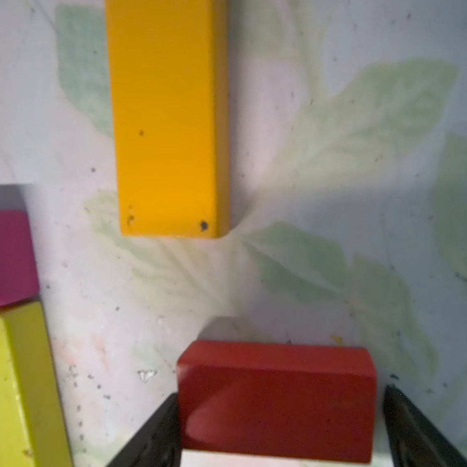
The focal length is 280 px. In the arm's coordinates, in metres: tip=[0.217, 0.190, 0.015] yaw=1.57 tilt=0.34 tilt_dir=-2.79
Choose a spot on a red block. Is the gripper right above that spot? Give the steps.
Red block: at (278, 399)
Where the gripper would land: (287, 399)
Error right in the picture ≈ -0.002 m
Error up in the picture ≈ 0.009 m
Picture right, in the arm's axes = (cos(yaw), sin(yaw)) = (cos(1.57), sin(1.57)) = (0.001, 1.000)
Picture up, in the arm's axes = (-sin(yaw), cos(yaw)) = (-1.000, 0.001)
Move = error right · picture right + error up · picture up = -0.002 · (0.001, 1.000) + 0.009 · (-1.000, 0.001) = (-0.009, -0.002) m
Target = tip + move = (0.217, 0.190) + (-0.009, -0.002) = (0.208, 0.188) m
Length of the move = √((-0.009)² + (-0.002)²) = 0.009 m
Lined up (within 0.02 m)? 0.009 < 0.02, so yes
